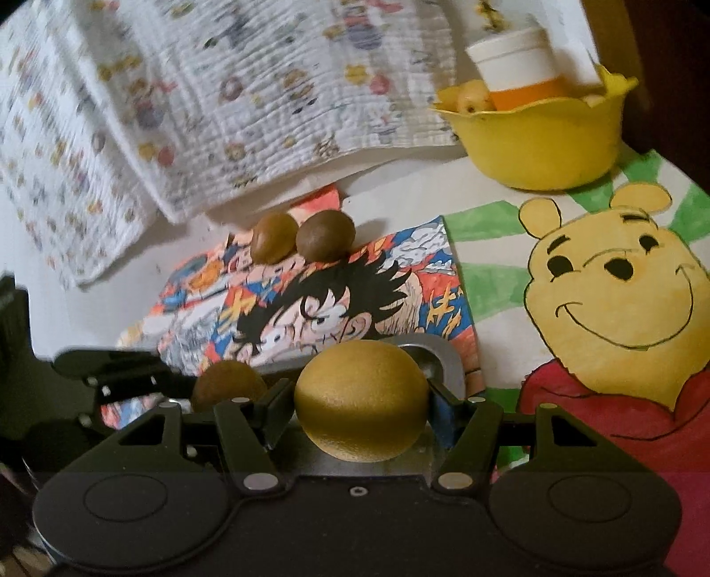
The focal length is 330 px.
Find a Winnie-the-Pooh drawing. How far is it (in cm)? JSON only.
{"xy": [617, 293], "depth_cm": 16.5}
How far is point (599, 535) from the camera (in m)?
0.032
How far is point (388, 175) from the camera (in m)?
0.429
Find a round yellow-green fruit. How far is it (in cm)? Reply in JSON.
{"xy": [360, 397], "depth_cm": 11.2}
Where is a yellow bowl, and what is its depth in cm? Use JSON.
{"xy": [553, 143], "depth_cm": 20.6}
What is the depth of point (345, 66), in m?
0.312
